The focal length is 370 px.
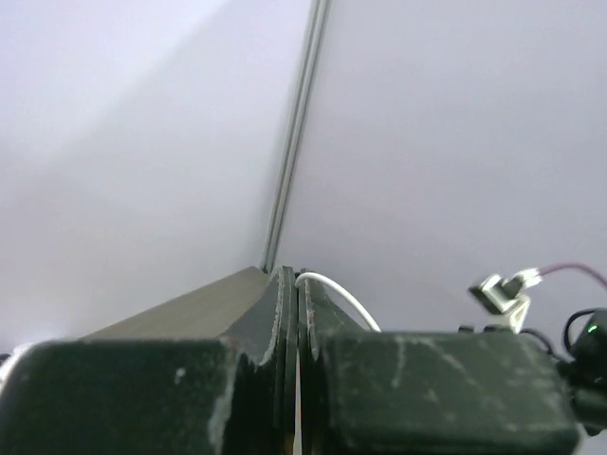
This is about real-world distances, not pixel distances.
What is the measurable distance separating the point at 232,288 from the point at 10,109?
2.097 ft

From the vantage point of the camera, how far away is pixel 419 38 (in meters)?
0.736

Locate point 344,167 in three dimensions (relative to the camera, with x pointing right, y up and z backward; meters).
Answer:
(0.099, 0.152, -0.913)

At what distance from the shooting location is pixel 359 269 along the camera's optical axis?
3.125 ft

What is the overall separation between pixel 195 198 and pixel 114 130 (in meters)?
0.244

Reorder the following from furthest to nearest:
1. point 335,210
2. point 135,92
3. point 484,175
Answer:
point 335,210 → point 484,175 → point 135,92

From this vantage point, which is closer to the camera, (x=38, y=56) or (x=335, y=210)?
(x=38, y=56)

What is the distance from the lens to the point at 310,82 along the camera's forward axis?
92.2cm

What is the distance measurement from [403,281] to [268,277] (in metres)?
0.402

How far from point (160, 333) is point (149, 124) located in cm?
45.3

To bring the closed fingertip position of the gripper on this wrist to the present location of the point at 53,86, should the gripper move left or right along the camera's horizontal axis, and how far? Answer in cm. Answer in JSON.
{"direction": "left", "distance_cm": 36.5}

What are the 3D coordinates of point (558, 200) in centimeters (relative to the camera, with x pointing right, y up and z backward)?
(44.6, 5.1, -64.8)

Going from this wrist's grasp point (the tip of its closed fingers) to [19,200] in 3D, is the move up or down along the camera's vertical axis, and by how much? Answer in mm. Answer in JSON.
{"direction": "up", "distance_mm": 63}

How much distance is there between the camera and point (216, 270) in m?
1.015

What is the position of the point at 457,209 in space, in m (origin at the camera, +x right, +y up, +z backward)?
(0.315, 0.040, -0.764)

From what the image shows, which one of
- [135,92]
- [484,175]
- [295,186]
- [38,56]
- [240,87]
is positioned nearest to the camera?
[38,56]

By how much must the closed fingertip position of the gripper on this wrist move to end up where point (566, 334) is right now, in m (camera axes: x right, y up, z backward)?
(0.272, -0.089, -0.228)

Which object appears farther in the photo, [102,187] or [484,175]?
[484,175]

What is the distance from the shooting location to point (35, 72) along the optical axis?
519 mm

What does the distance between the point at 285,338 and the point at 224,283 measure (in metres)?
0.981

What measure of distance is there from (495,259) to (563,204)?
157mm

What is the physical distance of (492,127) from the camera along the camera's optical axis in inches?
27.12

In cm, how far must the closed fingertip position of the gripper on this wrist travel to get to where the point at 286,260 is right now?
96.9

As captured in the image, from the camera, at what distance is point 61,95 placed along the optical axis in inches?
21.80

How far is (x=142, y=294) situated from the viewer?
33.51 inches

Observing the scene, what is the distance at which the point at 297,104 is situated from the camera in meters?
0.941

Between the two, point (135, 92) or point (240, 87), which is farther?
point (240, 87)
